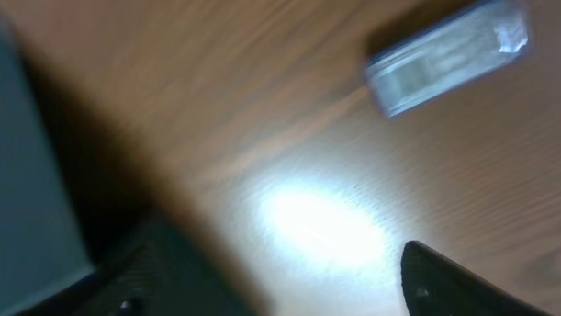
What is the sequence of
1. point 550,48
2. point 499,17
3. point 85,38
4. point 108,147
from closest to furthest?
point 499,17 → point 550,48 → point 85,38 → point 108,147

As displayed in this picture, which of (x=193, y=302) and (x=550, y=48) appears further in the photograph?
(x=193, y=302)

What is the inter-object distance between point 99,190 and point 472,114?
0.965 ft

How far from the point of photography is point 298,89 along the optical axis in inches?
8.02

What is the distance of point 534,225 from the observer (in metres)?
0.23

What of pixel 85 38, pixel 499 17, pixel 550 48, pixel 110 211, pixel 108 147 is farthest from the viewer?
pixel 110 211

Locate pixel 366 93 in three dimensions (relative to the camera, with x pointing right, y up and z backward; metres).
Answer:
(0.058, 0.043, -0.201)

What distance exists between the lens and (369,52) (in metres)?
0.19

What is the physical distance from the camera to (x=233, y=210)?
0.811 ft

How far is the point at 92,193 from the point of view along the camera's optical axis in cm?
25.4

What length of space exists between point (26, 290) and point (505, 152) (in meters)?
0.34

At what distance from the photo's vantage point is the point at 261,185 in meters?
0.23

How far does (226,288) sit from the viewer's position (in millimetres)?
278

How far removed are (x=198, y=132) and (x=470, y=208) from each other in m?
0.21

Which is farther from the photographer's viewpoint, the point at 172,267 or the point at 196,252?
the point at 196,252

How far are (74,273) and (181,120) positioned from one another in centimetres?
12.1

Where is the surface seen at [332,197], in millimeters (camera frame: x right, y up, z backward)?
(41, -31, -234)

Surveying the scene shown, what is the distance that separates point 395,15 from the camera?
181 mm

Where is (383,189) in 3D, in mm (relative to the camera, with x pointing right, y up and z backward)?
(78, -24, -227)

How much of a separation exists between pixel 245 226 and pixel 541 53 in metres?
0.23

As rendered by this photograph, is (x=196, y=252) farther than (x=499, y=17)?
Yes

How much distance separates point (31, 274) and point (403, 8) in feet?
0.97

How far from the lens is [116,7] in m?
0.19
